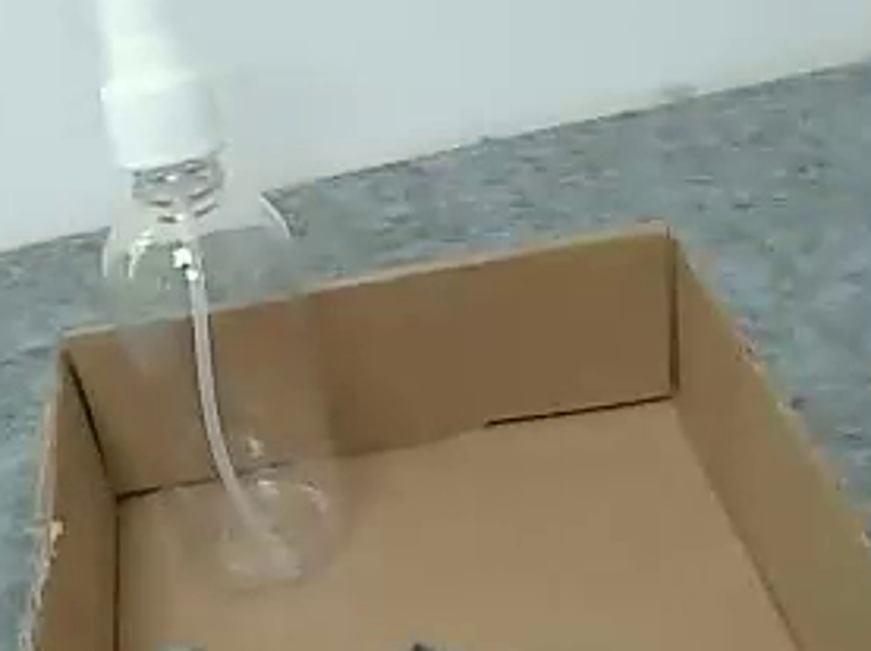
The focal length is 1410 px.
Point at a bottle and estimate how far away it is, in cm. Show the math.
Location: (202, 268)
Edge pixels: (104, 289), (295, 250)
Size in pixels = sqrt((295 - 104)^2 + (289 - 250)^2) = 195 px
Physical size ≈ 4.4 cm
Distance from the camera = focal length * physical size / size in pixels = 1410 * 4.4 / 195 = 31.8 cm
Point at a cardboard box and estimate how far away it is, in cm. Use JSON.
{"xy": [599, 517], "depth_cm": 36.1}
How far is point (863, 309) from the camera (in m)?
0.426
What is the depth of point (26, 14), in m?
0.483
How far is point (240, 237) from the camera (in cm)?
31.6
